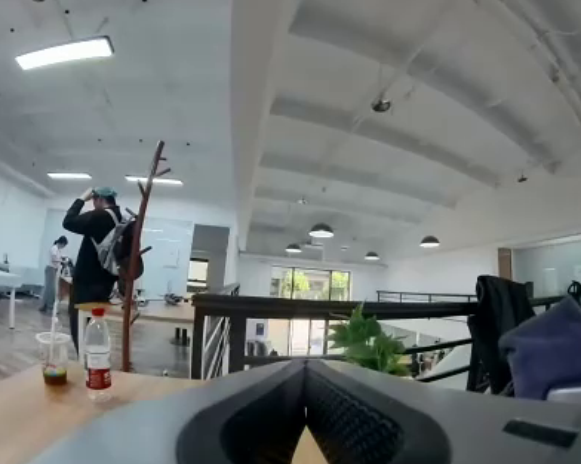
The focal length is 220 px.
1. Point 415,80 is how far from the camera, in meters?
~2.32 m
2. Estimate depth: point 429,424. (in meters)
~0.04 m
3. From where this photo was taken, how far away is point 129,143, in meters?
~4.04 m
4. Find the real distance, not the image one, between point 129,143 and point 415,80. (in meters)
~5.15 m
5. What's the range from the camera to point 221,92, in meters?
~3.07 m
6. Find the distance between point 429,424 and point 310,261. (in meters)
~6.03 m
